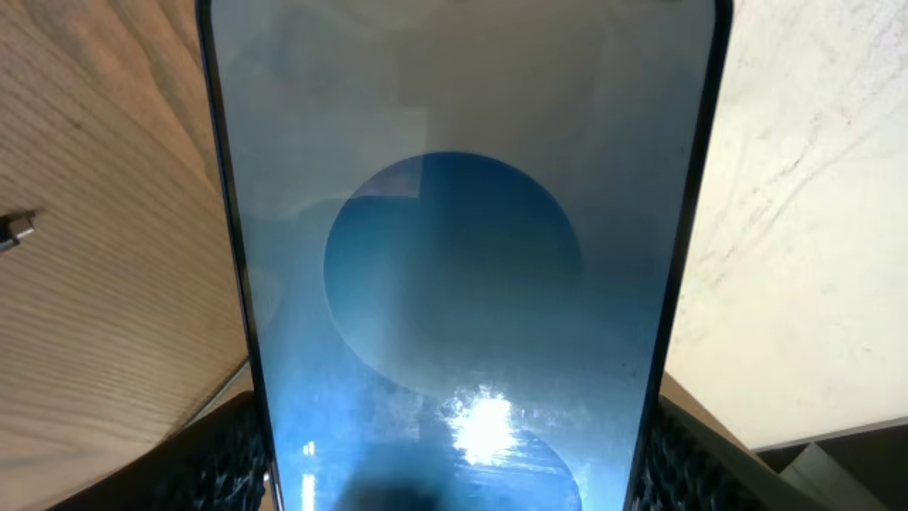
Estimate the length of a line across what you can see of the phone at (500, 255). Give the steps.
Actual span ≈ 7.1 cm
Endpoints: (234, 255), (684, 255)
Span in pixels = 684 − 234 = 450 px
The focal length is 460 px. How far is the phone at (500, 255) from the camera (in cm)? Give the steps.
Depth = focal length × actual span ÷ span in pixels = 460 × 7.1 ÷ 450 = 7.3 cm
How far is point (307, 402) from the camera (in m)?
0.082
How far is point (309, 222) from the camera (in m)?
0.070
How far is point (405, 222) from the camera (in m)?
0.070
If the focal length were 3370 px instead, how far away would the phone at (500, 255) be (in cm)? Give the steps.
Depth = focal length × actual span ÷ span in pixels = 3370 × 7.1 ÷ 450 = 53.2 cm
